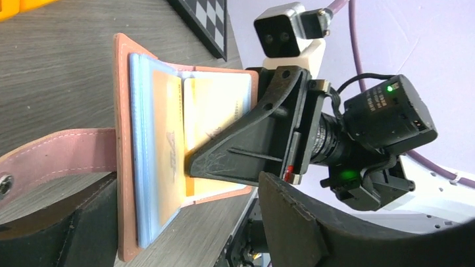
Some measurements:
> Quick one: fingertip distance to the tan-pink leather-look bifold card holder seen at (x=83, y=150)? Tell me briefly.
About 0.054 meters.
